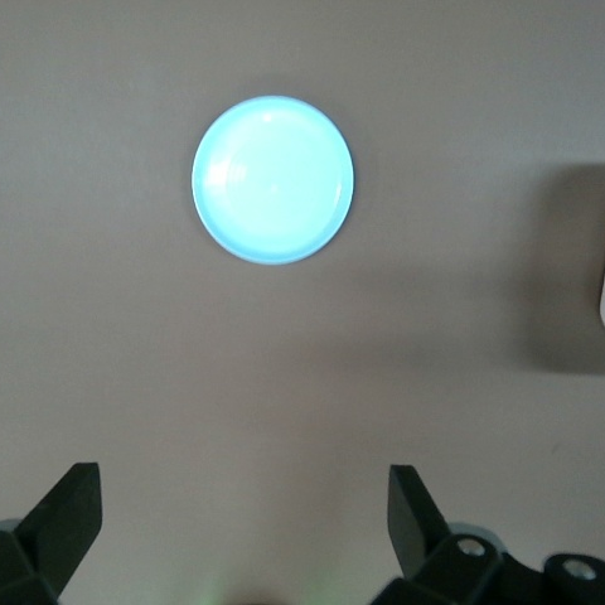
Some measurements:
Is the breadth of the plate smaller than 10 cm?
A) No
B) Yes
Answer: A) No
